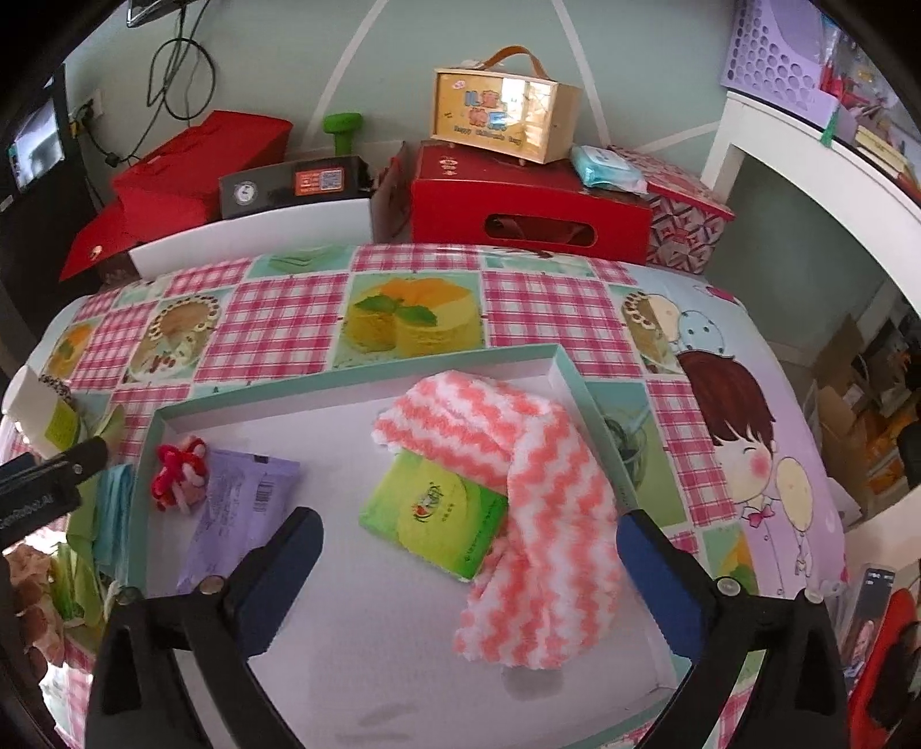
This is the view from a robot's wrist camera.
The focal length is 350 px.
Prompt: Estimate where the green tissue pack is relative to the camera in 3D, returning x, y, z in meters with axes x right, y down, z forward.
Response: (-0.014, 0.051, 0.164)

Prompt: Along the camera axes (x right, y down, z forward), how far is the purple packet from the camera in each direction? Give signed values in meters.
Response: (-0.131, 0.058, 0.165)

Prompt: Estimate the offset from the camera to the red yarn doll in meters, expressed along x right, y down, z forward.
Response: (-0.178, 0.041, 0.163)

